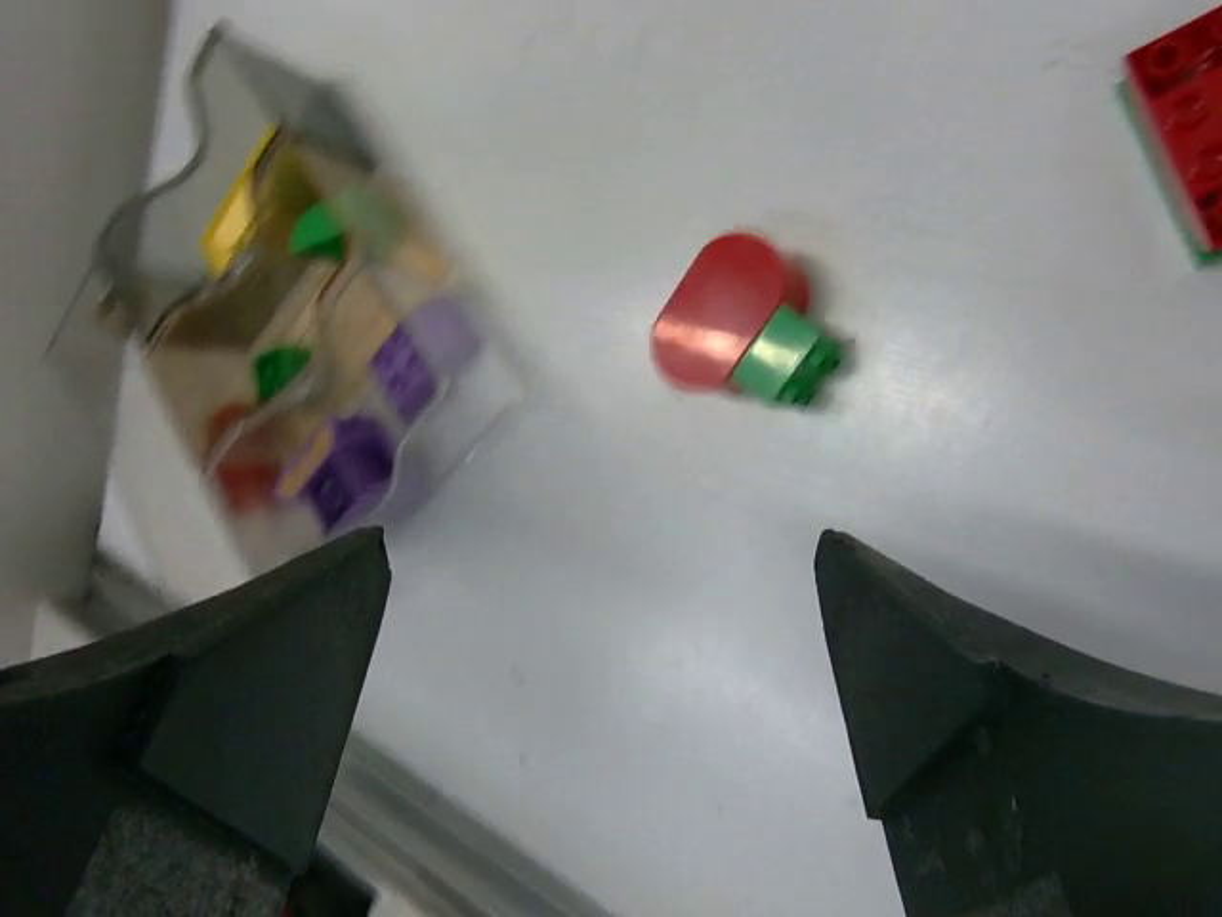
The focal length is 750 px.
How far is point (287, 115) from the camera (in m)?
0.345
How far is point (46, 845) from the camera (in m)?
0.065
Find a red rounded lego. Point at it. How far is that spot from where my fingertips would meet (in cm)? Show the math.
Where the fingertips would meet: pixel (598, 549), depth ≈ 14.9 cm
Red rounded lego: pixel (718, 337), depth ≈ 27.6 cm
Forward = object depth − fingertip depth = 27.6 − 14.9 = 12.7 cm
Right of the fingertips ≈ 3.9 cm
Down from the fingertips ≈ -6.2 cm
Straight-line distance = √(forward² + right² + down²) = √(12.7² + 3.9² + (-6.2)²) = 14.7 cm
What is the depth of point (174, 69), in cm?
49.7
